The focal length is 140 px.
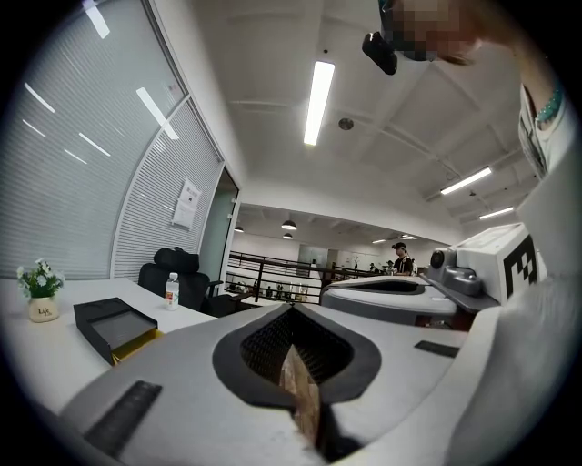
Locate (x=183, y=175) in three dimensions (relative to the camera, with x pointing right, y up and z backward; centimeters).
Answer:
(-114.3, 61.3, -115.0)

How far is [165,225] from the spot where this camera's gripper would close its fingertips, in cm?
154.3

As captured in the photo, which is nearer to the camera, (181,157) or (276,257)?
(181,157)

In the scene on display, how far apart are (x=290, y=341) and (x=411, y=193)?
5067 mm

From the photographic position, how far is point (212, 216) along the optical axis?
248.6 centimetres

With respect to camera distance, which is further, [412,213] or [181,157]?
[412,213]

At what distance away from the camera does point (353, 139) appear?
95.17 inches

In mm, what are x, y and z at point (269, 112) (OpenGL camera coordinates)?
(-380, 2035, -1840)

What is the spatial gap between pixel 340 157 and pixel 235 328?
3.718 m

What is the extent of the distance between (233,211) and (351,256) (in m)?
3.994

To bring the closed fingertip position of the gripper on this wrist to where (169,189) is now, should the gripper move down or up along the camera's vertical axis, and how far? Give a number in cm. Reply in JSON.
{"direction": "up", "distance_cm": 47.1}

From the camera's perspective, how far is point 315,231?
183.99 inches

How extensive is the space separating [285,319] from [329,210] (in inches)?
121.52

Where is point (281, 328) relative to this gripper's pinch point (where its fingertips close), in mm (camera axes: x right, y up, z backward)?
(-16, -15, 22)

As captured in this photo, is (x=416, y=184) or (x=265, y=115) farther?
(x=416, y=184)

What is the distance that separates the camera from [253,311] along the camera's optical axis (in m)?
0.091

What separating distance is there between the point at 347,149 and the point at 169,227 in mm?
3513

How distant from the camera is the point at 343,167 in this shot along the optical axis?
3215mm

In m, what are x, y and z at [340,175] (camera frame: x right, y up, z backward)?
(1.206, 1.463, -3.171)

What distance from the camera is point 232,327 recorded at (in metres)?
0.064

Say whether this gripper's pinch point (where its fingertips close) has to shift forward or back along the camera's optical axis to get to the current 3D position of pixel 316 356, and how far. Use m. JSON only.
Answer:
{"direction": "back", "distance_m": 0.038}

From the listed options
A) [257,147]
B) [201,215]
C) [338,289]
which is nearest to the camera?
[338,289]

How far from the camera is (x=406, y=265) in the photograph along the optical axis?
208.8cm

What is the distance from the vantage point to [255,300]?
267.6 centimetres

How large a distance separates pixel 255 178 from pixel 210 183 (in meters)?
1.435

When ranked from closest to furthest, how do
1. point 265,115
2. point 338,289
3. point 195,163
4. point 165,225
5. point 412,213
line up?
1. point 338,289
2. point 165,225
3. point 195,163
4. point 265,115
5. point 412,213

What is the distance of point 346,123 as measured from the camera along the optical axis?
1.421 meters
